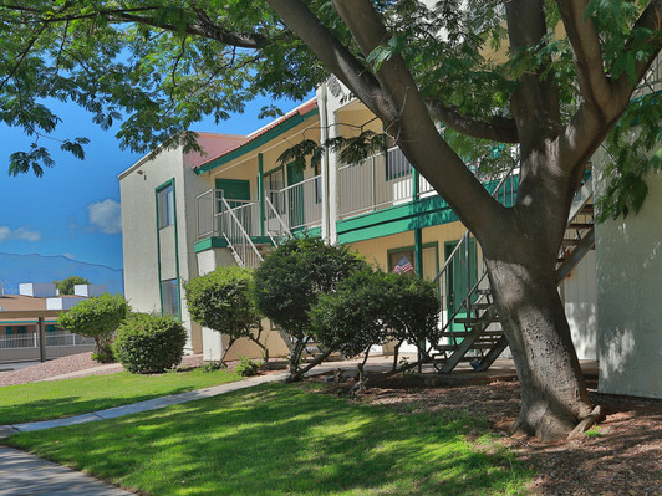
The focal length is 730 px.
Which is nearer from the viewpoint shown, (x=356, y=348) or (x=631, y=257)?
(x=631, y=257)

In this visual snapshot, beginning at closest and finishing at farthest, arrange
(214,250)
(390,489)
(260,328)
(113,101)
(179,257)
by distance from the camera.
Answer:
(390,489), (113,101), (260,328), (214,250), (179,257)

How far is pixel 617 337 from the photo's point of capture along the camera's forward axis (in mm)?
8213

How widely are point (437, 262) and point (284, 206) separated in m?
6.82

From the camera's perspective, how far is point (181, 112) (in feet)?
40.3

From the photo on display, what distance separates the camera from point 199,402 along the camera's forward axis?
470 inches

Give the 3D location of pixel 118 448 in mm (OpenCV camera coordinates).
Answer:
(-2563, 2423, 8978)

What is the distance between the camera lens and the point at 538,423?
6670 millimetres

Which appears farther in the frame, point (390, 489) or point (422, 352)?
point (422, 352)

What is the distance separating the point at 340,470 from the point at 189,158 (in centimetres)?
1878

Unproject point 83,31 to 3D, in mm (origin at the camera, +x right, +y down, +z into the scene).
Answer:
(-3882, -3406, 11713)

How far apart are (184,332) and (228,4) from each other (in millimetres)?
9878

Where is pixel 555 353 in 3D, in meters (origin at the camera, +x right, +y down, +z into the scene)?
(2.09, 0.99, 6.77)

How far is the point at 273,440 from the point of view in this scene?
323 inches

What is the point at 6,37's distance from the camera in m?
11.1

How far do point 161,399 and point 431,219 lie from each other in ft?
20.0

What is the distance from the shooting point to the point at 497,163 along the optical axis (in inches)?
424

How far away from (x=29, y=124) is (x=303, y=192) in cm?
901

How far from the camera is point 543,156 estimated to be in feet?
23.0

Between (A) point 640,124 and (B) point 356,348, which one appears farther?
(B) point 356,348

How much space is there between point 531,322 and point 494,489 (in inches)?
69.8

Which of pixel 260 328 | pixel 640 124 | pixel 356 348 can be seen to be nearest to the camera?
pixel 640 124

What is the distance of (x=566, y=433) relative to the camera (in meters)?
6.57
